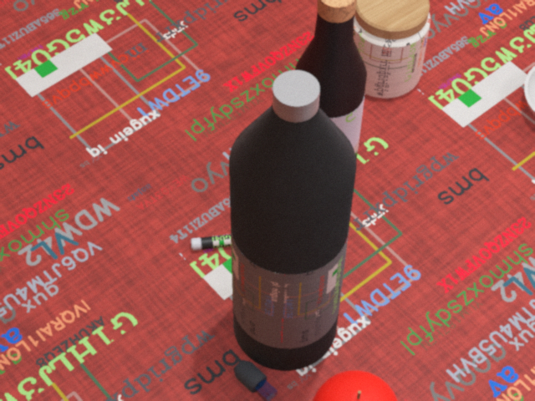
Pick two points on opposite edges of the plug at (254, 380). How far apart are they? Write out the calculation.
Actual span ≈ 1.7 cm
Endpoints: (248, 388), (262, 373)
Span in pixels = √((262 − 248)² + (388 − 373)²) = 21 px
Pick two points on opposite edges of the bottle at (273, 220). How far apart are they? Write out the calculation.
Actual span ≈ 8.4 cm
Endpoints: (231, 220), (349, 220)
Span in pixels = 349 − 231 = 118 px
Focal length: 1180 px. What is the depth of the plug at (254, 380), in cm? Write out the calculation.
Distance from the camera = focal length × actual span / span in pixels = 1180 × 1.7 / 21 = 95.5 cm
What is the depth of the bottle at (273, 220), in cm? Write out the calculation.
Distance from the camera = focal length × actual span / span in pixels = 1180 × 8.4 / 118 = 84.0 cm
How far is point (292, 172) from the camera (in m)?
0.775
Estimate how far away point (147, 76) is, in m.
1.161
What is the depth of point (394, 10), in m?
1.080
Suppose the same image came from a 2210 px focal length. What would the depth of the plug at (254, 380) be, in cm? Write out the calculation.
Distance from the camera = focal length × actual span / span in pixels = 2210 × 1.7 / 21 = 178.9 cm
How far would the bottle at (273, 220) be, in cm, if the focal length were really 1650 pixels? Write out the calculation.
Distance from the camera = focal length × actual span / span in pixels = 1650 × 8.4 / 118 = 117.5 cm
